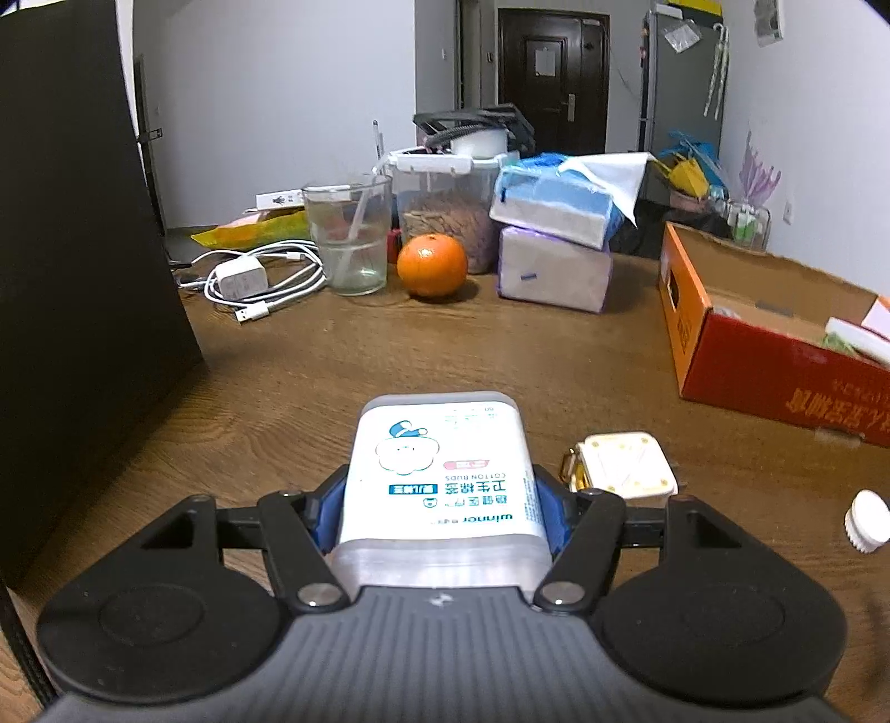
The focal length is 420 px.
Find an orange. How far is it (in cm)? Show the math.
Location: (431, 265)
Edges: (397, 265), (467, 265)
Apparent size = 467 - 397 = 70 px
True size ≈ 6.3 cm
Distance from the camera = focal length × true size / apparent size = 420 × 6.3 / 70 = 37.8 cm
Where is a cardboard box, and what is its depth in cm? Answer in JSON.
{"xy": [730, 330], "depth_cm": 21.4}
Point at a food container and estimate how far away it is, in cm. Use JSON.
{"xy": [443, 192], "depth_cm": 37.9}
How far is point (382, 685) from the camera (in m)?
0.040
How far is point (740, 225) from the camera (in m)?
1.399
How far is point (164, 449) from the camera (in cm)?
22.5
